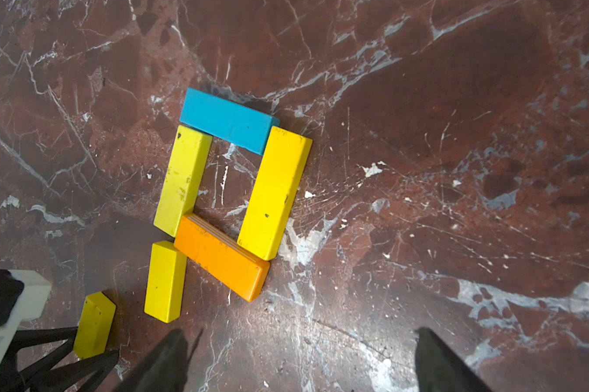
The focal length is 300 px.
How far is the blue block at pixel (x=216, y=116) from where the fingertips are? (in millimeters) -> approximately 188 mm
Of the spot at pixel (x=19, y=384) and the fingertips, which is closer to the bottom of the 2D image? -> the spot at pixel (x=19, y=384)
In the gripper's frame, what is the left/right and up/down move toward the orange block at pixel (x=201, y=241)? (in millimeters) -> 82 mm left, 70 mm down
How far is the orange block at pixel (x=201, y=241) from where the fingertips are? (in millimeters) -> approximately 171 mm
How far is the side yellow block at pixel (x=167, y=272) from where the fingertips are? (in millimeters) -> approximately 205 mm
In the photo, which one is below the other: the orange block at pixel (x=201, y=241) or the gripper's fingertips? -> the gripper's fingertips
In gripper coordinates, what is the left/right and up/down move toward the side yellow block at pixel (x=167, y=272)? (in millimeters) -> 118 mm left, 102 mm down
